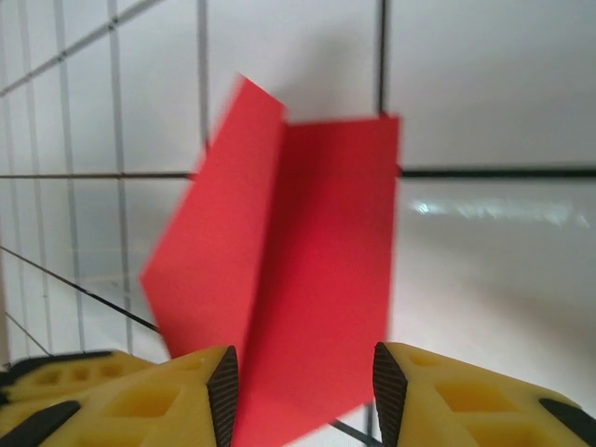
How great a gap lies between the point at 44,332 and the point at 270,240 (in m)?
0.402

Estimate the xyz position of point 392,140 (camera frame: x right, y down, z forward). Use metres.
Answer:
(0.031, -0.029, 0.122)

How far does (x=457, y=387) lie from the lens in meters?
0.070

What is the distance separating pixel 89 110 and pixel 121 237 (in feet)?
0.342

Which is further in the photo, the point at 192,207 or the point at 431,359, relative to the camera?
the point at 192,207

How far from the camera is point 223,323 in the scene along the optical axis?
0.147m

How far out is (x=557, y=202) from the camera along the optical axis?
0.094 metres

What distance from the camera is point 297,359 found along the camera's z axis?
15.7 cm

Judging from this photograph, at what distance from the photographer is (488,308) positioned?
108 millimetres

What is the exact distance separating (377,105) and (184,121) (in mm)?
117

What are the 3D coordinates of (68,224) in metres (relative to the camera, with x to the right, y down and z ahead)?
(-0.211, -0.002, 0.335)

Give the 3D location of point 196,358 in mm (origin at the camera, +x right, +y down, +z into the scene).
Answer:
(-23, 29, 81)

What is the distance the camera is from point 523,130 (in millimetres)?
98

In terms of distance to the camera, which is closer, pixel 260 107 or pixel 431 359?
pixel 431 359

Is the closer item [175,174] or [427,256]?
[427,256]

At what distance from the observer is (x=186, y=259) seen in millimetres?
140

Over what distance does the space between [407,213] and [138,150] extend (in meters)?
0.185

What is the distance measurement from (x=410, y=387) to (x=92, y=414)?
0.179 ft

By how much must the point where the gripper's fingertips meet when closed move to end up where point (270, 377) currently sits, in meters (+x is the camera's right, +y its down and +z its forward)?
(-0.015, 0.034, 0.075)

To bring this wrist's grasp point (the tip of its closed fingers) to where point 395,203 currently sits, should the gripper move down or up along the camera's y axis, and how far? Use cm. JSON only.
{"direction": "up", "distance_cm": 4.2}

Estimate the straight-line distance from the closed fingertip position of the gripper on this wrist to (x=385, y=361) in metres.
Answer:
0.022

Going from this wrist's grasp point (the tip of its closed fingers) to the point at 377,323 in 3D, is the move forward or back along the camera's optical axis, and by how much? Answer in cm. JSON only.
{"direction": "forward", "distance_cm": 3.9}

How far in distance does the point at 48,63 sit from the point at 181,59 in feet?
0.720

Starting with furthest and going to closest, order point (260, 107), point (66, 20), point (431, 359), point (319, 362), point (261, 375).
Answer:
point (66, 20)
point (261, 375)
point (319, 362)
point (260, 107)
point (431, 359)

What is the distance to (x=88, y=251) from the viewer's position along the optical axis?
0.307 metres

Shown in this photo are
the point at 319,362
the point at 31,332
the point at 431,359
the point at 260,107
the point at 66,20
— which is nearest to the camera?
the point at 431,359

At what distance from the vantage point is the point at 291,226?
6.02 inches
